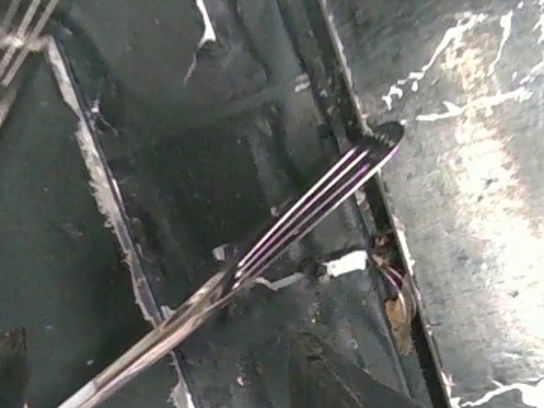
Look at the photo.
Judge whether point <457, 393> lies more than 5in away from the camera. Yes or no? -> Yes
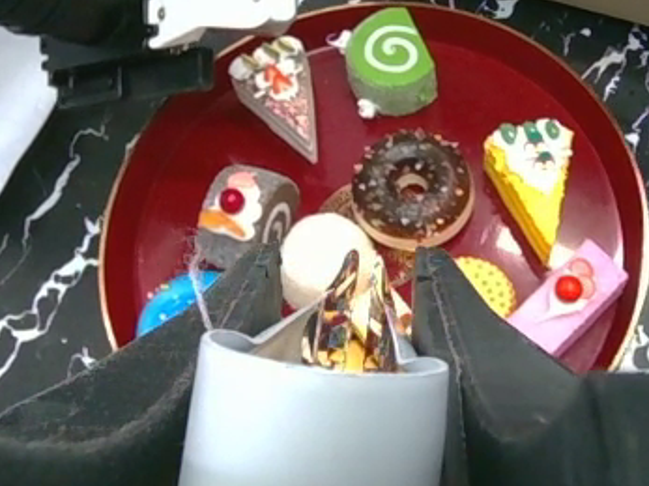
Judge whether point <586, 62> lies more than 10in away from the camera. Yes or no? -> Yes
